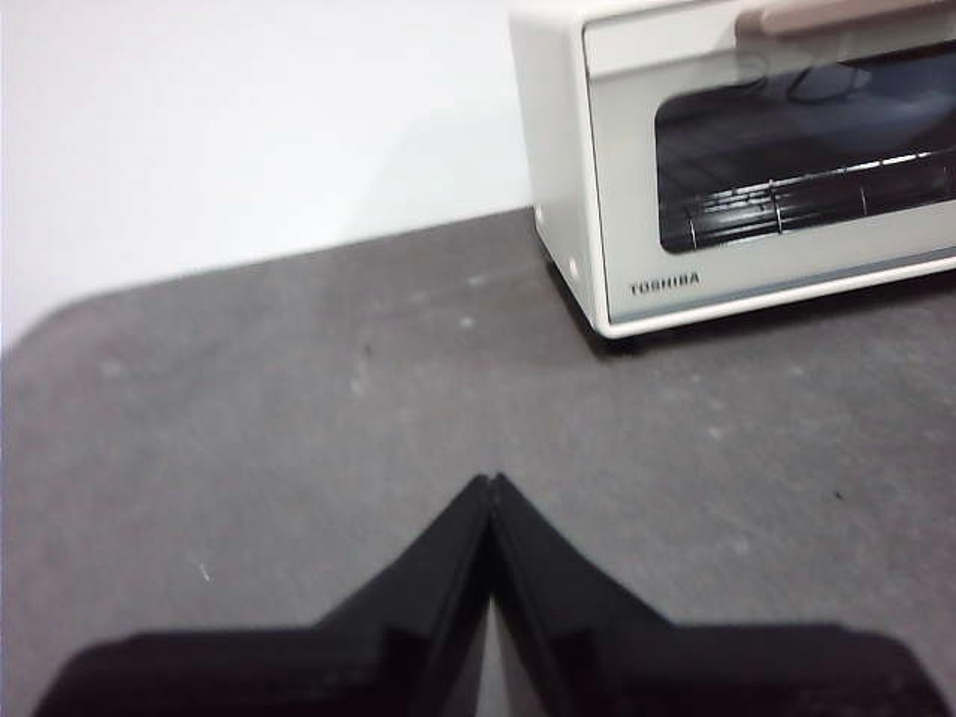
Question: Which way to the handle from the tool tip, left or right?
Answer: Right

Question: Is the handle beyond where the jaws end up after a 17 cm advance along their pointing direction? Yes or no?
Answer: Yes

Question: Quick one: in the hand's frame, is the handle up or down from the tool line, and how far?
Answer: 10.6 cm up

